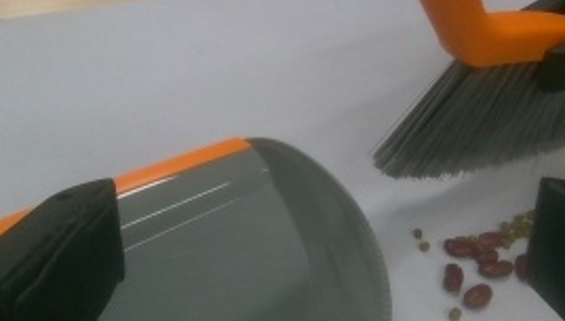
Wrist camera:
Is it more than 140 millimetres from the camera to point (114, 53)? Yes
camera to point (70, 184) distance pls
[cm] ~21.6 centimetres
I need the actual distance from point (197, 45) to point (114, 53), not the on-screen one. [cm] ~5.8 centimetres
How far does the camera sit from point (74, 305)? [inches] ~2.9 inches
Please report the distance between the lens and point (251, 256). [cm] ~19.8 centimetres
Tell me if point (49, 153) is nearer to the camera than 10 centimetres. No
